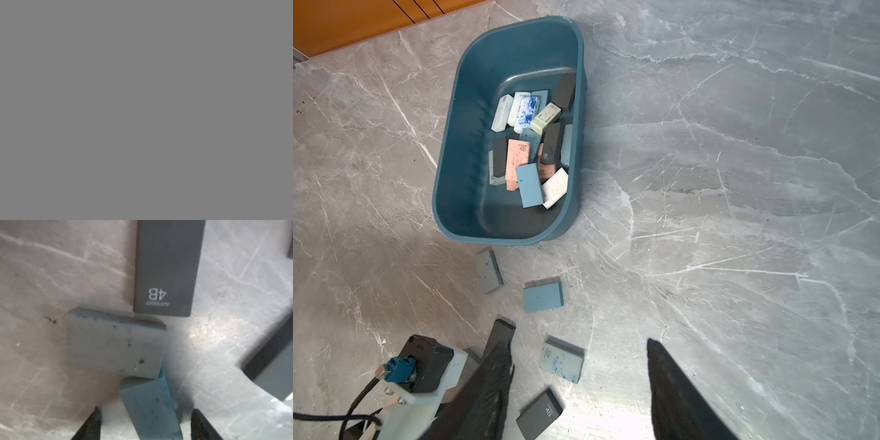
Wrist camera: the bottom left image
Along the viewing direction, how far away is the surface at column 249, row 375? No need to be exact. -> 8 cm.
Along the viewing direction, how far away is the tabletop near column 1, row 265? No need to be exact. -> 7 cm.
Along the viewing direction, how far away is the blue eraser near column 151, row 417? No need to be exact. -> 9 cm.
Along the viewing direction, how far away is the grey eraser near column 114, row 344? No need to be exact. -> 7 cm.
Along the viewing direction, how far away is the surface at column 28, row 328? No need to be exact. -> 8 cm.
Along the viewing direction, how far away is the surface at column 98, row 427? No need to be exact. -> 9 cm.
